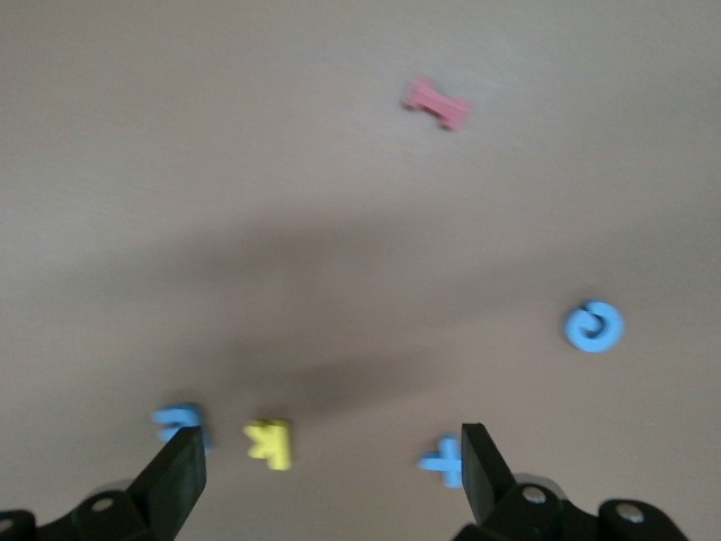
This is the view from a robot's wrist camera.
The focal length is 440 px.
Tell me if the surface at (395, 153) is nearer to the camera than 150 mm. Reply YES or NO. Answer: NO.
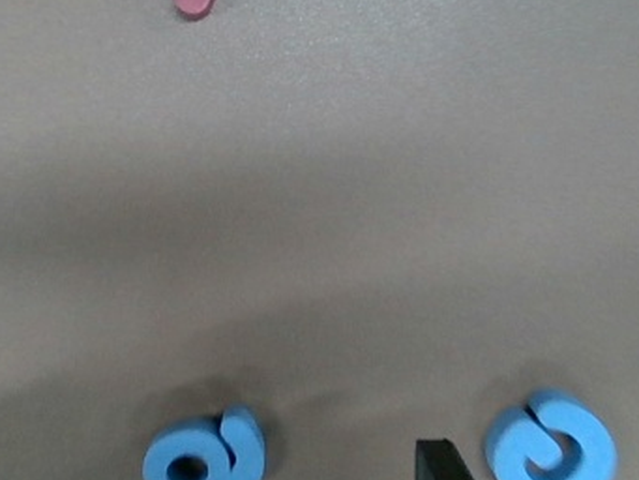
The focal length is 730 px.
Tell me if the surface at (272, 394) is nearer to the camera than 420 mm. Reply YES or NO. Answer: YES.
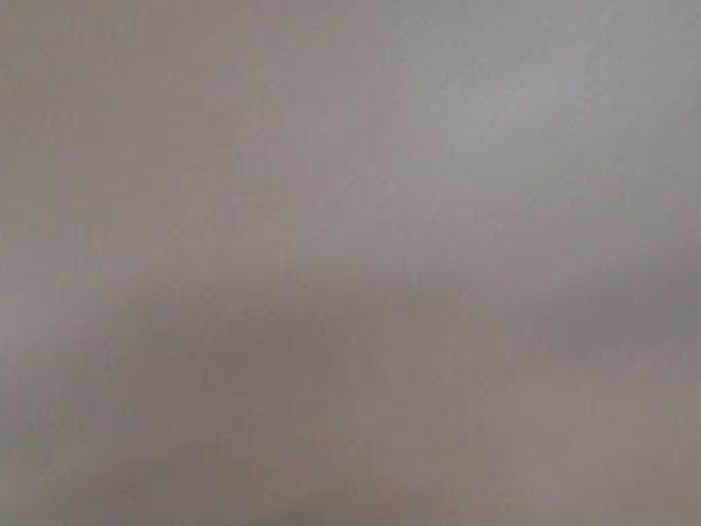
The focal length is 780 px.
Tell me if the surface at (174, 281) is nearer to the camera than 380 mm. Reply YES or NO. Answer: YES.
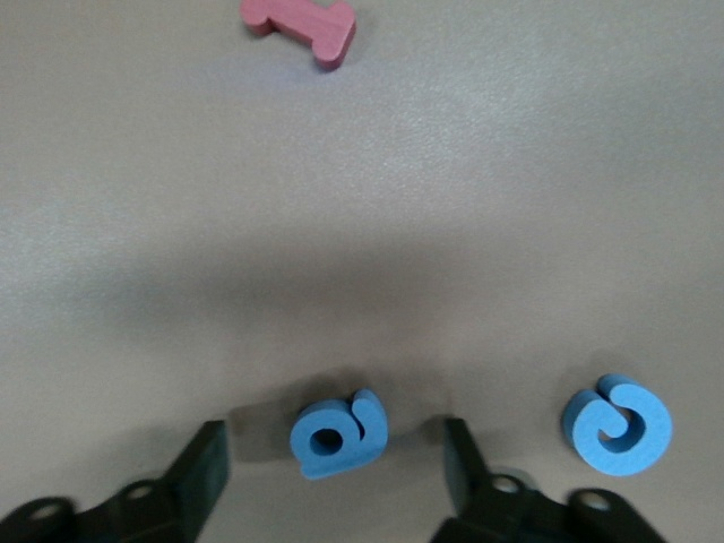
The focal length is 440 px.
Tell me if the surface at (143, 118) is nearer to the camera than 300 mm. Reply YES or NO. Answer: YES.
